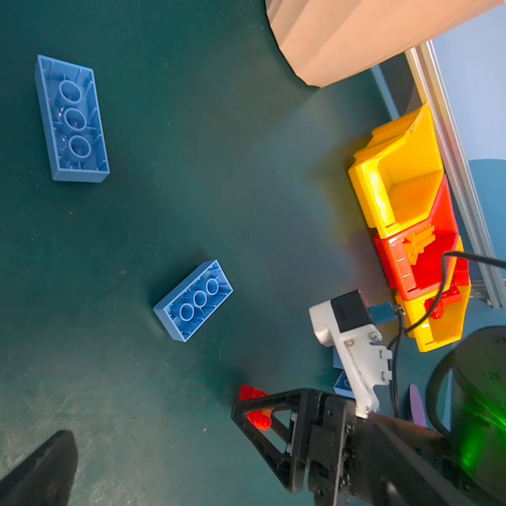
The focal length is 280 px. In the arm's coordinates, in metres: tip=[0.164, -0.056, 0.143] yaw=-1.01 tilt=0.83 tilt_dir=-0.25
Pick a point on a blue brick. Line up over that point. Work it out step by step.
Blue brick: at (66, 82)
Spot straight below the gripper: (92, 368)
Error right in the picture ~ -0.027 m
Error up in the picture ~ 0.169 m
Picture right, in the arm's axes = (cos(yaw), sin(yaw)) = (cos(-1.01), sin(-1.01)) = (0.532, -0.847)
Picture up, in the arm's axes = (-sin(yaw), cos(yaw)) = (0.847, 0.532)
Move = error right * picture right + error up * picture up = -0.027 * (0.532, -0.847) + 0.169 * (0.847, 0.532) = (0.129, 0.113) m
Target = tip + move = (0.164, -0.056) + (0.129, 0.113) = (0.293, 0.057) m
Length of the move = sqrt(0.129**2 + 0.113**2) = 0.171 m
Already lined up (within 0.02 m)? 0.171 >= 0.02, so no
